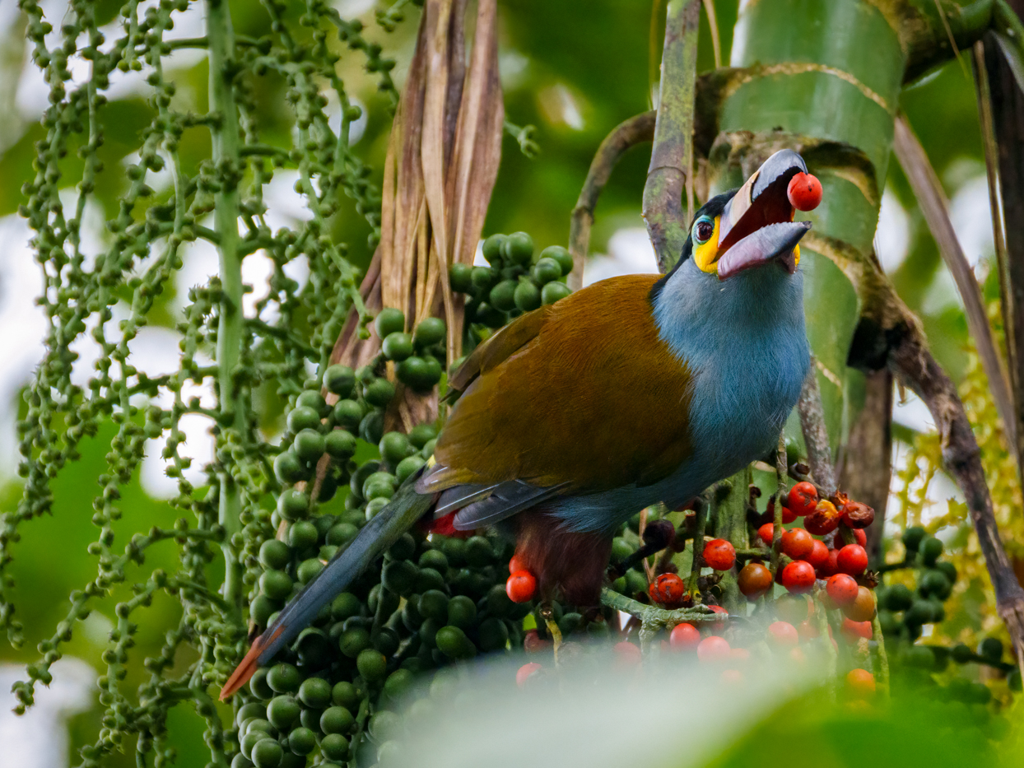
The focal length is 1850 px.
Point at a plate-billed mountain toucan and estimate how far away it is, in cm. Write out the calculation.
Pixel: (607, 402)
Edge pixels: (222, 694), (815, 200)
Apparent size = √((815 - 222)² + (694 - 200)²) = 772 px
Real size ≈ 42.0 cm
Depth = focal length × real size / apparent size = 1850 × 42.0 / 772 = 100.6 cm
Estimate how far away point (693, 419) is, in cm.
98.8
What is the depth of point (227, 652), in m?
0.941
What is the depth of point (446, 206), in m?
1.061
